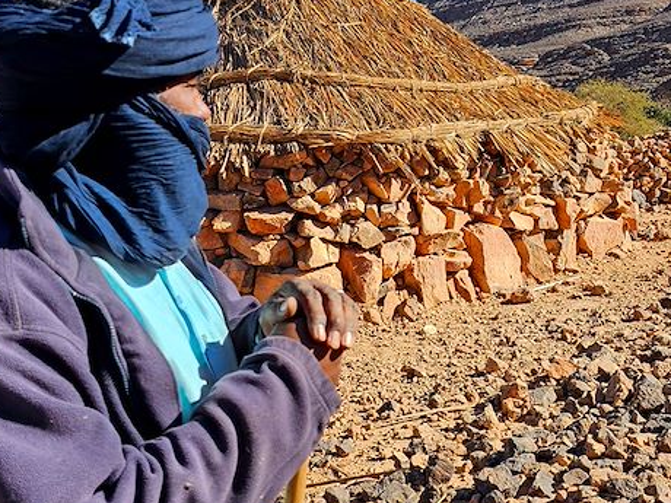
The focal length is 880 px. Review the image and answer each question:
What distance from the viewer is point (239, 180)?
566cm

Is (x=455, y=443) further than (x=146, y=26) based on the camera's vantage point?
Yes

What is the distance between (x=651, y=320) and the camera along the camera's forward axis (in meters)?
5.18

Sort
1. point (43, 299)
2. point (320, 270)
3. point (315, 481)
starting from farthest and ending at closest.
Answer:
point (320, 270) → point (315, 481) → point (43, 299)

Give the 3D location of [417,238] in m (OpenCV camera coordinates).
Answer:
(0.56, -0.09, 5.92)

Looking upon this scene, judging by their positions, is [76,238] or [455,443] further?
[455,443]

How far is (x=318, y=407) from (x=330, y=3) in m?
5.60

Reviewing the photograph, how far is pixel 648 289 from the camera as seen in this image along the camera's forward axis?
5954 mm

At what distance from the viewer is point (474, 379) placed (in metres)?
4.48

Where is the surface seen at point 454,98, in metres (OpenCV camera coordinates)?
(0.86, -1.10, 6.23)

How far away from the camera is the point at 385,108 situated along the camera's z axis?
227 inches

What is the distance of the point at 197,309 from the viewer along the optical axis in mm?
1331

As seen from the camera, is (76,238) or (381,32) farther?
(381,32)

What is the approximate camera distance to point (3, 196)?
1.04 meters

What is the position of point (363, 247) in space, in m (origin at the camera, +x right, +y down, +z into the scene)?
(0.19, -0.03, 5.65)

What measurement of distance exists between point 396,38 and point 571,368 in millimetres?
3132

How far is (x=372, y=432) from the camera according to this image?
4.03m

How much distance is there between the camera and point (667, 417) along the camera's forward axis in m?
3.60

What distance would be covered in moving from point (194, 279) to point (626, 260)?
6175 mm

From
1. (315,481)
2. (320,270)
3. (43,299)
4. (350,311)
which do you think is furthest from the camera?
(320,270)

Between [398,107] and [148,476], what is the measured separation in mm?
5015

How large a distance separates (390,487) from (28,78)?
102 inches

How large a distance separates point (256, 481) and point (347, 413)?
3.32m
